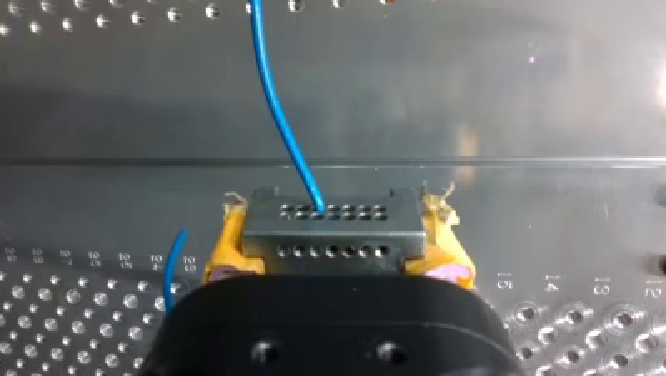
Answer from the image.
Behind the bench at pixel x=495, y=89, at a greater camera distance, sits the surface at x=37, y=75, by 6 cm.
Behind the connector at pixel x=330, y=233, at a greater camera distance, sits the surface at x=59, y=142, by 16 cm.
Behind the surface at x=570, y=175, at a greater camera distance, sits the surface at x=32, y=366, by 11 cm.
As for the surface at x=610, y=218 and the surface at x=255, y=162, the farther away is the surface at x=255, y=162.
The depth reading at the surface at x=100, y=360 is 30 cm.
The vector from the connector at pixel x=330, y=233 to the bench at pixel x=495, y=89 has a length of 13 cm.
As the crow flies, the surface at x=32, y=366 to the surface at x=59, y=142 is 15 cm.
